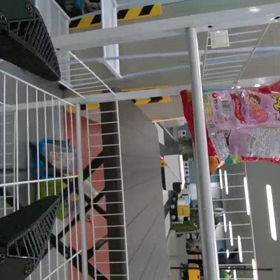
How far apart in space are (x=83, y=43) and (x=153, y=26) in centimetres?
9.3

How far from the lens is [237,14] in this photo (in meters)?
0.249

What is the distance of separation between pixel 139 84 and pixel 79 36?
4.312 ft

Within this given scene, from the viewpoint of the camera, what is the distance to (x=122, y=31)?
0.902 ft

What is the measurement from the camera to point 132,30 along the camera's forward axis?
272 mm

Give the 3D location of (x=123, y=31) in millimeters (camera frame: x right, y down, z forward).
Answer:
(-19, -131, 274)

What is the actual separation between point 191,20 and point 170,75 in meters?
1.314

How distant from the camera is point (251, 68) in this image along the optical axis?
1422mm

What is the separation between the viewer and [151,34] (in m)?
0.274

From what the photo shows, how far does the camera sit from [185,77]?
4.950 ft

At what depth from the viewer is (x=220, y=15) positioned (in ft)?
0.837

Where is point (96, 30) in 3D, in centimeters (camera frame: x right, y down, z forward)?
(-5.4, -13.6, 28.4)

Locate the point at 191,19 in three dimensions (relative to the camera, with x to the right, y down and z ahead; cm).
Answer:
(6.0, -14.1, 26.2)

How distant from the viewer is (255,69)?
141.6 centimetres

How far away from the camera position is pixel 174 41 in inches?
60.98
